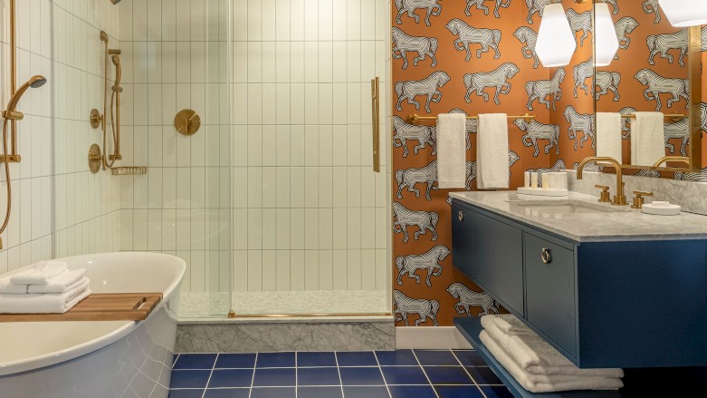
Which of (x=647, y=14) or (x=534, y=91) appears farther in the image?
(x=534, y=91)

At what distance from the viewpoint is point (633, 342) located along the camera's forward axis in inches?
67.7

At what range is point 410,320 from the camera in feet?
10.4

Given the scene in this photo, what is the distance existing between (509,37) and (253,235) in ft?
5.97

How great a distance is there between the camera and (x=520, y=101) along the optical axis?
317cm

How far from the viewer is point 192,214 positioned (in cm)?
300

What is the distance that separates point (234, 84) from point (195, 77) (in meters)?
0.34

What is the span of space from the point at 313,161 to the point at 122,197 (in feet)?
3.77

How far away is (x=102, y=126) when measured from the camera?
9.93 ft

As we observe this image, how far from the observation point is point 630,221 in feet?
6.34

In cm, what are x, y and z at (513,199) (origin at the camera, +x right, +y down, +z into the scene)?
(75, 0, 272)

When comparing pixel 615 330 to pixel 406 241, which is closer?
pixel 615 330

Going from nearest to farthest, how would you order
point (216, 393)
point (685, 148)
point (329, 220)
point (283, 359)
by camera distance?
1. point (685, 148)
2. point (216, 393)
3. point (283, 359)
4. point (329, 220)

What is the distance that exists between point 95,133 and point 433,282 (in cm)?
209

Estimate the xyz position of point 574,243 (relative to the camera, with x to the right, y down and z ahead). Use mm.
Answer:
(645, 128, 1718)

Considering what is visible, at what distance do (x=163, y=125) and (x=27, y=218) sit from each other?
2.78 feet

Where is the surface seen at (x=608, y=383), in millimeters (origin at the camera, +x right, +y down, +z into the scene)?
(946, 688, 2216)

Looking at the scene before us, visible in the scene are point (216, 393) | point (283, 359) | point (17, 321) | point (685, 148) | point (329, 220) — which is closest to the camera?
point (17, 321)

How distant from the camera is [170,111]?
2969 millimetres

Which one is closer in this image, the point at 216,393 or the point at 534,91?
the point at 216,393

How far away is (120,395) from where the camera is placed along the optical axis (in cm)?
171

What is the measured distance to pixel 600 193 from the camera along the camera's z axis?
2.63 meters

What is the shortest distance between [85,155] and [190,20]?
96 centimetres
